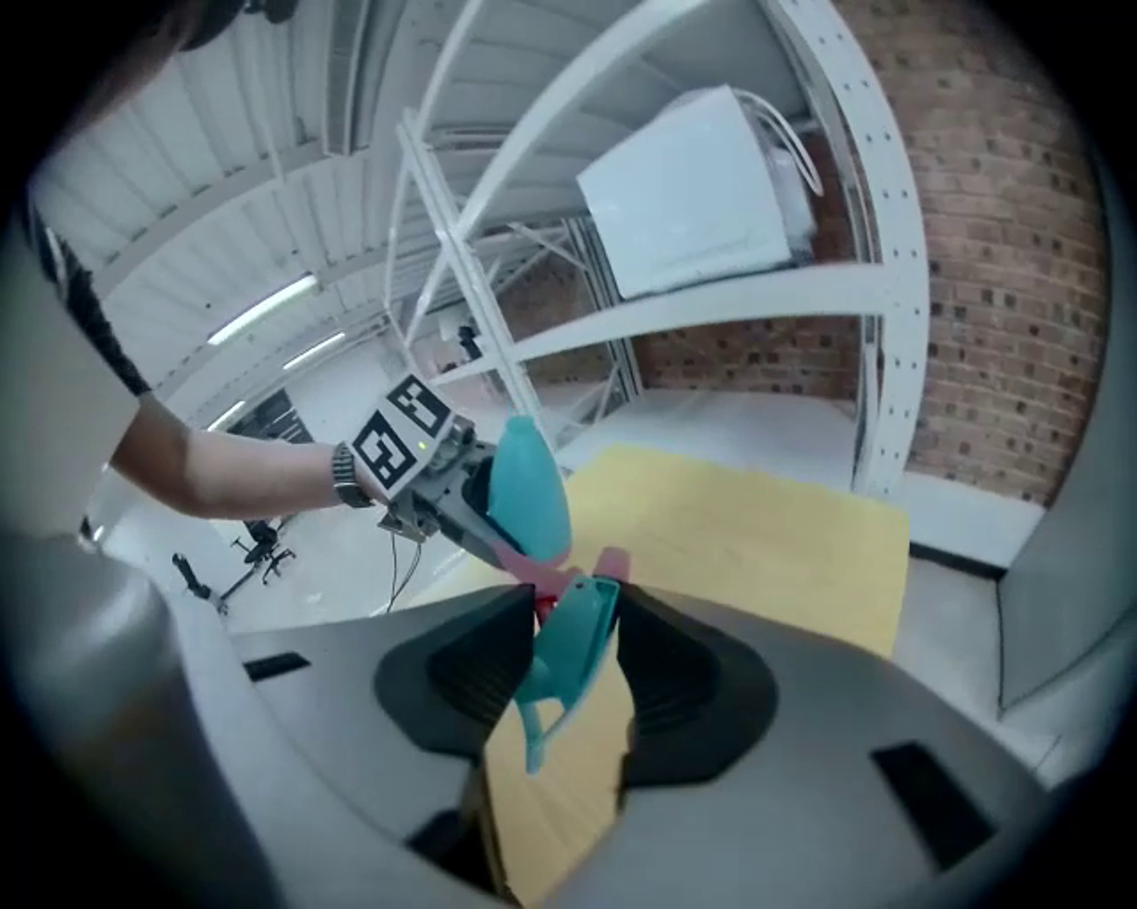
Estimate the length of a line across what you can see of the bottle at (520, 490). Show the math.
Physical span: about 6.3 cm
Opposite edges: (488, 496), (561, 484)
Apparent span = sqrt((561 - 488)^2 + (496 - 484)^2) = 74 px
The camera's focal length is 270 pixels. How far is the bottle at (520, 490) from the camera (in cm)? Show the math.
Distance from the camera = focal length * physical span / apparent span = 270 * 6.3 / 74 = 23.0 cm
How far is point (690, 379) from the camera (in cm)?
115.0
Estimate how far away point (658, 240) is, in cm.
34.3
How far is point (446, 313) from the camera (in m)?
1.566
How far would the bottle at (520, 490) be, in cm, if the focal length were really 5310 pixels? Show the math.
Distance from the camera = focal length * physical span / apparent span = 5310 * 6.3 / 74 = 452.1 cm
